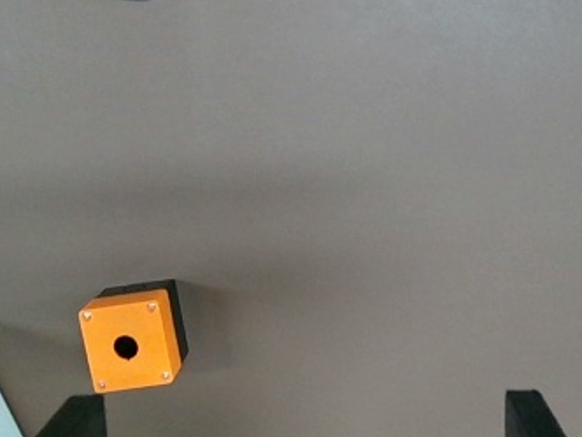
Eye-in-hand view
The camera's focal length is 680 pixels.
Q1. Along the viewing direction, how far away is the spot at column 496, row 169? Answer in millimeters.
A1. 626mm

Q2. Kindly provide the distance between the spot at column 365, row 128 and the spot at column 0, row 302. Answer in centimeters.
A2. 39.4cm

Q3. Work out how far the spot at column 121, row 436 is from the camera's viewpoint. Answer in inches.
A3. 28.3in

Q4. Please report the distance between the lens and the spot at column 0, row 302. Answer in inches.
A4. 27.4in

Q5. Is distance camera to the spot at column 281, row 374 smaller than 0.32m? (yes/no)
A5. no

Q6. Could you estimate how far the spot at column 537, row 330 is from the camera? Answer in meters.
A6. 0.657m

